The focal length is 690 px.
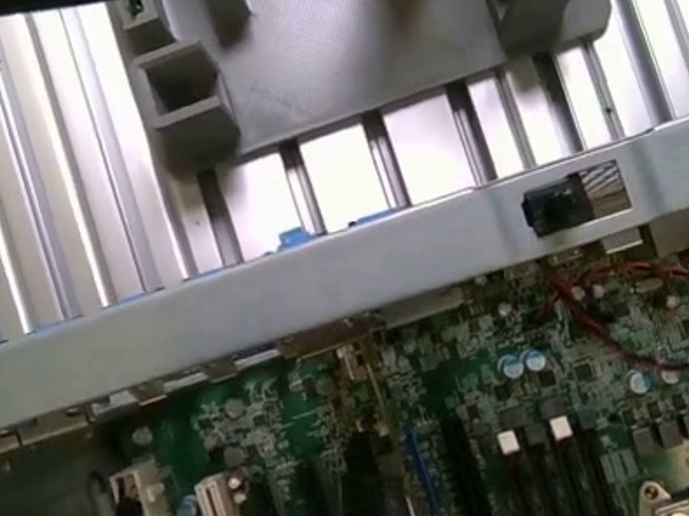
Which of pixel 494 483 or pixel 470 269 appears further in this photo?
pixel 494 483

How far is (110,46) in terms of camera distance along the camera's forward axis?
0.32 metres

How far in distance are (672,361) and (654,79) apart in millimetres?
124

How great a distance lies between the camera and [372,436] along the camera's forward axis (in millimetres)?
280

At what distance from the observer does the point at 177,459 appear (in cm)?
28.3

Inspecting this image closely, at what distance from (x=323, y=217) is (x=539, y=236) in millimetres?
182

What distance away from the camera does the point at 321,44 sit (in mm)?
312

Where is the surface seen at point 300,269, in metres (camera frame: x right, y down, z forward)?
(-0.009, 0.002, 0.135)

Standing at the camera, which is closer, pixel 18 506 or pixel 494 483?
pixel 18 506

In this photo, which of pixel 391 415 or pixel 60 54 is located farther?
pixel 60 54

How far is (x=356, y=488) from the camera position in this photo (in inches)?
10.66

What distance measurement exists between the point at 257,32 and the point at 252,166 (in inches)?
2.34

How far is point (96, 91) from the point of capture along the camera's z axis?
1.055 ft

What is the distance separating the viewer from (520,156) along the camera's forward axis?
1.016 ft

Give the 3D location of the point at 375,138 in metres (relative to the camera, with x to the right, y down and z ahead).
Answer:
(0.014, -0.053, 0.313)

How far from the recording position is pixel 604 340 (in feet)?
0.92

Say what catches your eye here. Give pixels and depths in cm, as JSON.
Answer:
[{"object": "motherboard", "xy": [595, 393], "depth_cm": 27.7}]

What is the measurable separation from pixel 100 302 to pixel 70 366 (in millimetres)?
184
